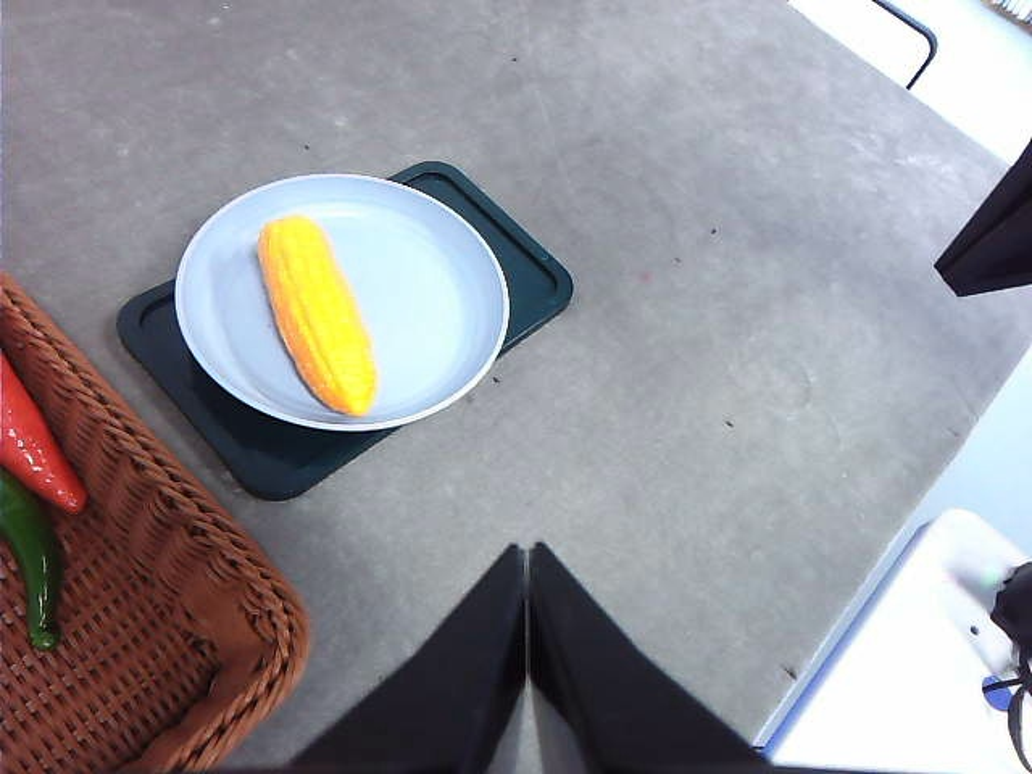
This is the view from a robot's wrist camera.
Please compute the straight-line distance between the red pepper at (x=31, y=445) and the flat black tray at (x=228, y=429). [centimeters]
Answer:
Approx. 9.5 centimeters
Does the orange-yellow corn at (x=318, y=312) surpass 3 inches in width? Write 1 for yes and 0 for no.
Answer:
0
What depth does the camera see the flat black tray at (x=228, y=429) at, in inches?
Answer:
Approx. 16.7 inches
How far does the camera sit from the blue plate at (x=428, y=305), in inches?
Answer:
Approx. 19.9 inches
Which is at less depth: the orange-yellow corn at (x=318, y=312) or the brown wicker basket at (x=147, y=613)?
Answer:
The brown wicker basket
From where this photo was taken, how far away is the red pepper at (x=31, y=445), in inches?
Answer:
Approx. 14.2 inches
